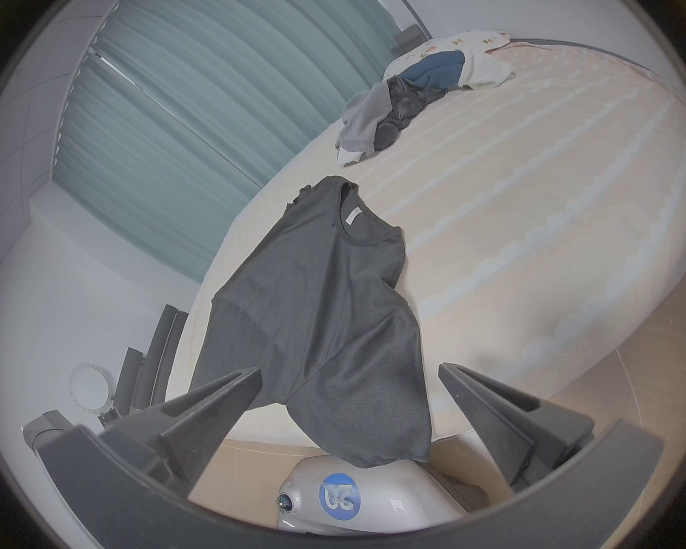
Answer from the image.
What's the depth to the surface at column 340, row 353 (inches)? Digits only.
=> 7.5
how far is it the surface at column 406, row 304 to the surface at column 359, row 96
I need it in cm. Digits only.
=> 49.7
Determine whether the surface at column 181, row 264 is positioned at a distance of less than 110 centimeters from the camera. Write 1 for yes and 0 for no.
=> 0
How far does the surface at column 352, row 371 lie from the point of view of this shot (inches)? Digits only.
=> 6.8
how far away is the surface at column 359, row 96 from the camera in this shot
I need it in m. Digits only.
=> 0.368
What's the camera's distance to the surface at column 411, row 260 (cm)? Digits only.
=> 20.2
